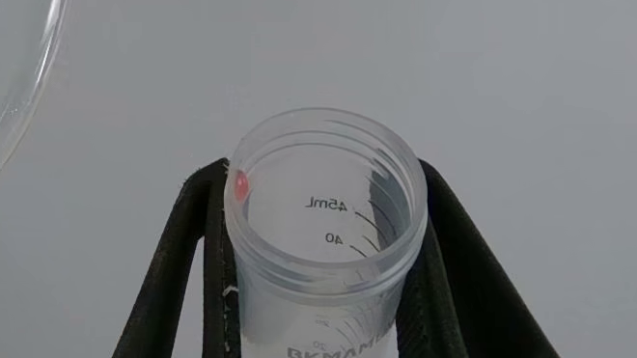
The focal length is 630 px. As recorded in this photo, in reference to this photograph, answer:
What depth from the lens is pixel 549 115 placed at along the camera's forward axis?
1.219 ft

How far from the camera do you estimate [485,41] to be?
36.3 cm

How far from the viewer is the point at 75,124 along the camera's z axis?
0.330m

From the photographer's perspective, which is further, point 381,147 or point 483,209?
point 483,209

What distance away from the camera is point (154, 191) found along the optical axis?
0.338 m

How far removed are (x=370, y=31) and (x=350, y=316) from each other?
243mm

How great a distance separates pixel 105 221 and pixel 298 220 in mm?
199

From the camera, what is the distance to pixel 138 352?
110 millimetres

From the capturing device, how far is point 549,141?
0.372m

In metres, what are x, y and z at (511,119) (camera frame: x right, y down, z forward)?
(0.107, -0.033, 0.368)

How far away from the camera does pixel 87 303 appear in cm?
33.4

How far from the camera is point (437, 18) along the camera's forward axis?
0.358 metres

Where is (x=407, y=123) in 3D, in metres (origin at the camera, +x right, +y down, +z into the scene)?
(0.049, -0.030, 0.357)

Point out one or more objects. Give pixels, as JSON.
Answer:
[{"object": "emptied test tube", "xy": [324, 254]}]

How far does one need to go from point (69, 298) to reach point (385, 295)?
0.252m

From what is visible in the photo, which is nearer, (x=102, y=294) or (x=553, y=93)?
(x=102, y=294)

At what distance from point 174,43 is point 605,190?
26.0 cm

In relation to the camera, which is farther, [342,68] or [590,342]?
[590,342]
